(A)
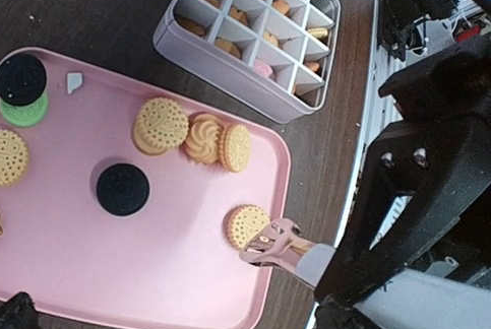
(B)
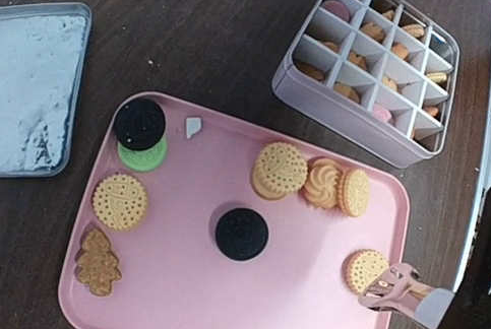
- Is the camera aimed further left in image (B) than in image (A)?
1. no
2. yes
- 2
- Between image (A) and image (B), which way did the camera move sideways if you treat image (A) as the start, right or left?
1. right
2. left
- 2
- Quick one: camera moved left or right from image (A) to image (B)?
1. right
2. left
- 2
